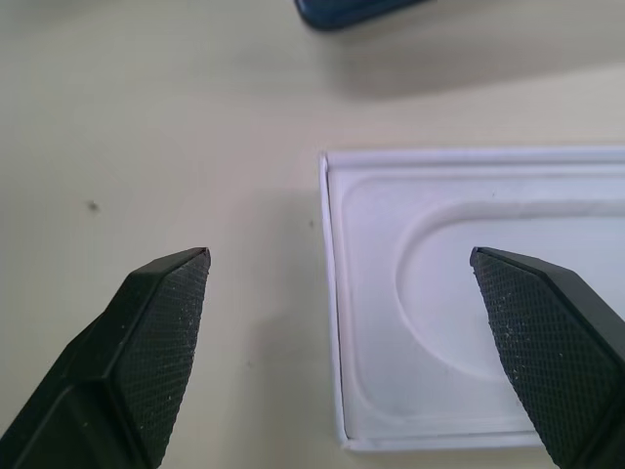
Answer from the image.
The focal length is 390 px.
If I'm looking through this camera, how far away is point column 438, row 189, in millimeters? The depth is 129 mm.
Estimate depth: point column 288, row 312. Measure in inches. 5.0 in from the camera.
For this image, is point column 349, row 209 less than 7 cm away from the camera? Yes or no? no
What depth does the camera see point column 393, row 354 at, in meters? Estimated at 0.110 m.
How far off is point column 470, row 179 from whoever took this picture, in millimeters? That's 130 mm.
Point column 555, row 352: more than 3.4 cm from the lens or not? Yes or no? yes
